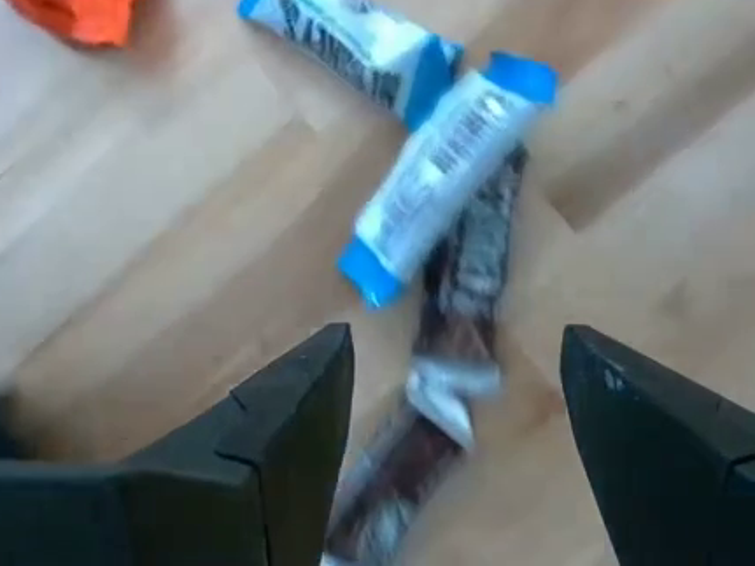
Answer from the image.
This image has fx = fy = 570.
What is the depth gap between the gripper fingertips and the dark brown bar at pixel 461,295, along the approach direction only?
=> approximately 7.9 cm
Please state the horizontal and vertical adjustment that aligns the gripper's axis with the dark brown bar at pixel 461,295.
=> right by 0.6 cm; down by 2.3 cm
